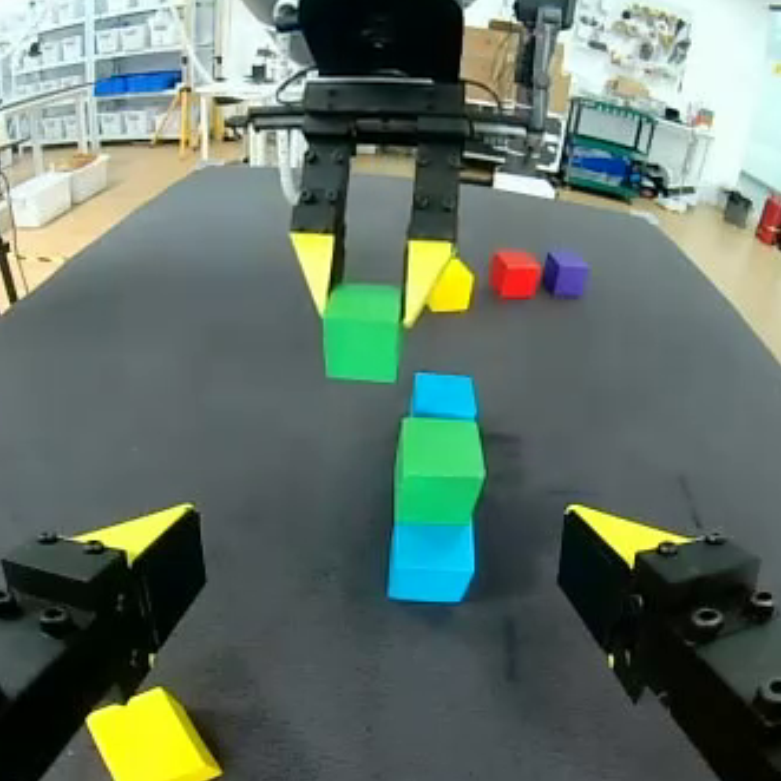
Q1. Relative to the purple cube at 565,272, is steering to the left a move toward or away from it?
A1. away from

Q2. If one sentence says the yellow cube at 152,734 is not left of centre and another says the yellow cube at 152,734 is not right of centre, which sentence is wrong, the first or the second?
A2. the first

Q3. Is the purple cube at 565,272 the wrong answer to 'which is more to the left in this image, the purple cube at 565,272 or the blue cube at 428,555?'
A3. yes

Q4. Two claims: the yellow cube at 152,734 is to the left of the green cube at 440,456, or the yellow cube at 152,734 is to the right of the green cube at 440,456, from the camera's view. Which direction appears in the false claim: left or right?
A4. right

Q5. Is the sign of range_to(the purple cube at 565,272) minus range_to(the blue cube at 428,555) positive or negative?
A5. positive

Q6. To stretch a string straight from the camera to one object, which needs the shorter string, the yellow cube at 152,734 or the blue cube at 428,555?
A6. the yellow cube

